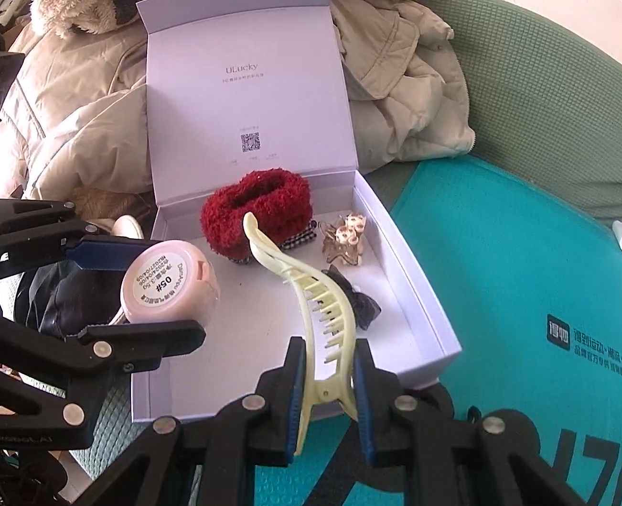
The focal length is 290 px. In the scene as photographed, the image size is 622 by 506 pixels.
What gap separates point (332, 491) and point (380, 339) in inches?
5.14

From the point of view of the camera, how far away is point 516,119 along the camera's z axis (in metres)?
0.402

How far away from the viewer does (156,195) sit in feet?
0.923

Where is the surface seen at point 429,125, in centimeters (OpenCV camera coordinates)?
(18.1, -20.2, 40.0)

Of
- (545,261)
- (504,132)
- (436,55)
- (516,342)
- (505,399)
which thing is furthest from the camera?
(504,132)

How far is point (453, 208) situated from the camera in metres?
0.357

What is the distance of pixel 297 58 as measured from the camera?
0.908 ft

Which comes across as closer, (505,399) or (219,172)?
(505,399)

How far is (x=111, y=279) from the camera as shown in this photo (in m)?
0.229

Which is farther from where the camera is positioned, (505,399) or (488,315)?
(488,315)

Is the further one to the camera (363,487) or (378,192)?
(378,192)

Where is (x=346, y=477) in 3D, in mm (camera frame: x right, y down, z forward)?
(23, 159, 163)

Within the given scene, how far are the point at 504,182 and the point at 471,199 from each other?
11.0cm

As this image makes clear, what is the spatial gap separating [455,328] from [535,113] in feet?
1.453

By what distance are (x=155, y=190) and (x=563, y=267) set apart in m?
0.514

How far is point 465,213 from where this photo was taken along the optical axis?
0.351 meters

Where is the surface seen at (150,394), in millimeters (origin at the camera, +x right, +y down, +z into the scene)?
(-119, 101, 173)

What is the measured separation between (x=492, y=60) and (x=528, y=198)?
0.254 meters

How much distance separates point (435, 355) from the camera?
196 mm

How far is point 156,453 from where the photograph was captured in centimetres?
5.4

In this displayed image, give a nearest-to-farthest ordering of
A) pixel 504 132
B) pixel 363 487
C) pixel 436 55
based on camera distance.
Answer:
pixel 363 487
pixel 436 55
pixel 504 132

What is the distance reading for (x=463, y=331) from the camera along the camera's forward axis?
0.791ft

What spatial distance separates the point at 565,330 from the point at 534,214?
0.679 ft
